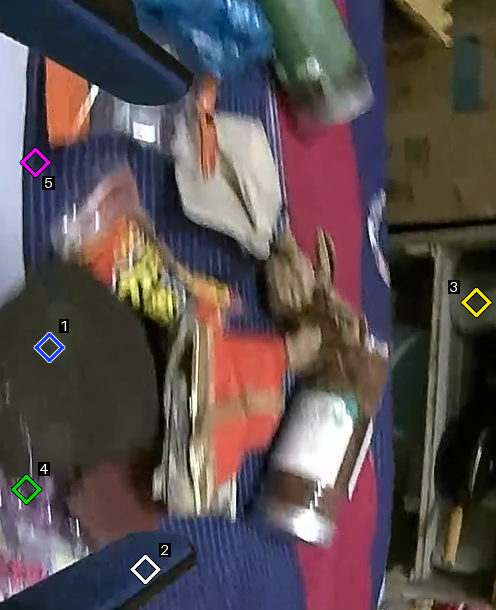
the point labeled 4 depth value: 203 millimetres.
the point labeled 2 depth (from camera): 94 millimetres.
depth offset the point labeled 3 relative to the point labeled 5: 751 millimetres.
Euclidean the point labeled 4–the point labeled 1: 74 millimetres.
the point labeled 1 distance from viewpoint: 176 millimetres.
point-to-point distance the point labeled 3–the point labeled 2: 996 millimetres.
